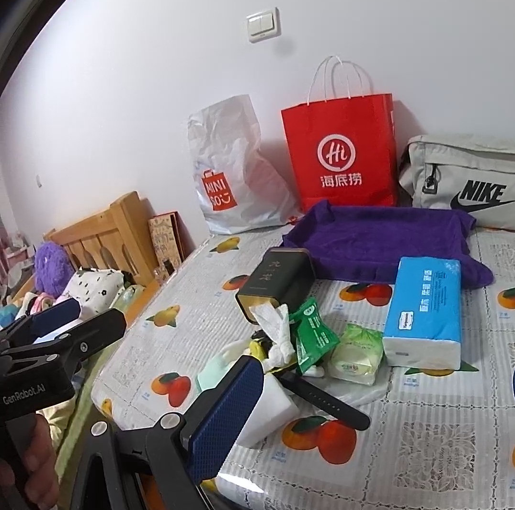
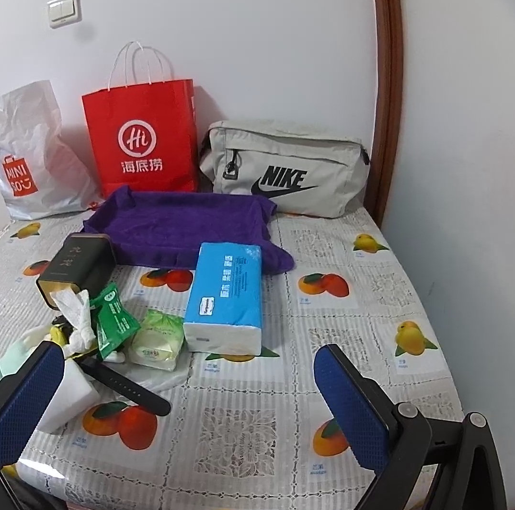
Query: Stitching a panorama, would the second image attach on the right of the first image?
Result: yes
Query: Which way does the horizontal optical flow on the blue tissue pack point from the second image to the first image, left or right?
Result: right
